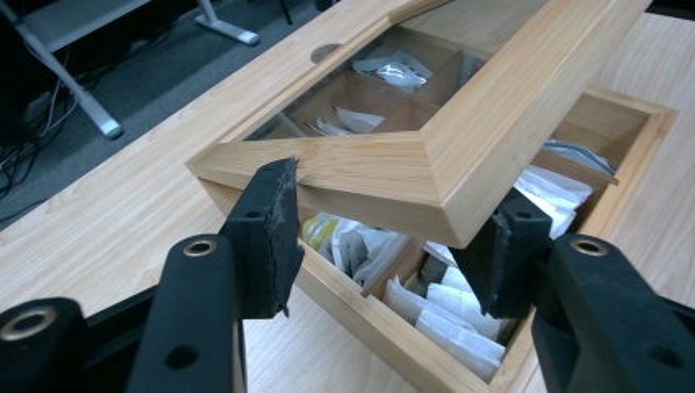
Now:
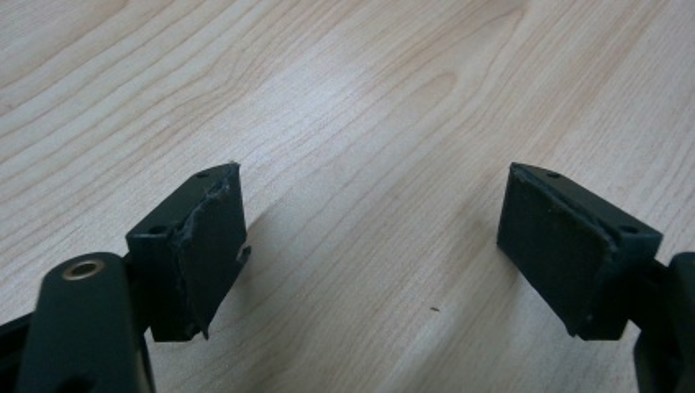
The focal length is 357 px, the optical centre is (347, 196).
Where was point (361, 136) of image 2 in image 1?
out of view
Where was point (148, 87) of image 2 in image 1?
out of view
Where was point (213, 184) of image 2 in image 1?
on the gripper
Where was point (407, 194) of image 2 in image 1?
out of view
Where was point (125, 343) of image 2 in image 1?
on the gripper
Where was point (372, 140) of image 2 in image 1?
out of view
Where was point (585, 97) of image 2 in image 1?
out of view
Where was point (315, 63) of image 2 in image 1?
out of view
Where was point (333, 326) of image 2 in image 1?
out of view
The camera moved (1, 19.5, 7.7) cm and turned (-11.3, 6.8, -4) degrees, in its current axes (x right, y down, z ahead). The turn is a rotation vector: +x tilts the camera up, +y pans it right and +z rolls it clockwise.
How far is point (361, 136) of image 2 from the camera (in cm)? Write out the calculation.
Match in image 1: out of view, so can't triangulate
Estimated depth: about 11.8 cm
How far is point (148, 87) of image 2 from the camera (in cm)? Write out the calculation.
Match in image 1: out of view, so can't triangulate
Estimated depth: about 12.6 cm
